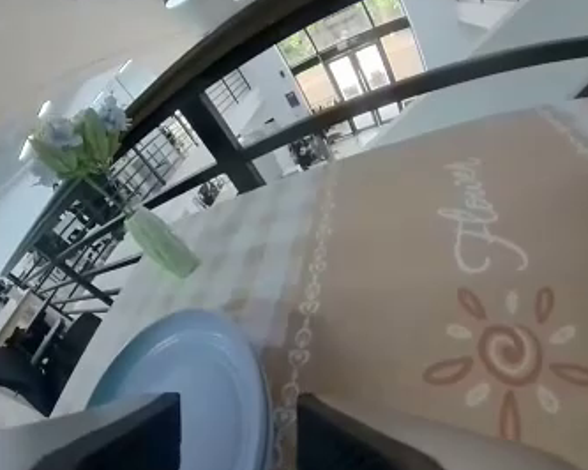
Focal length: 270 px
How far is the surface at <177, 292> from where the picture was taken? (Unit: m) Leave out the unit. 0.371
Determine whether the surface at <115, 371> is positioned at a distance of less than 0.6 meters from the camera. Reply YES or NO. YES.
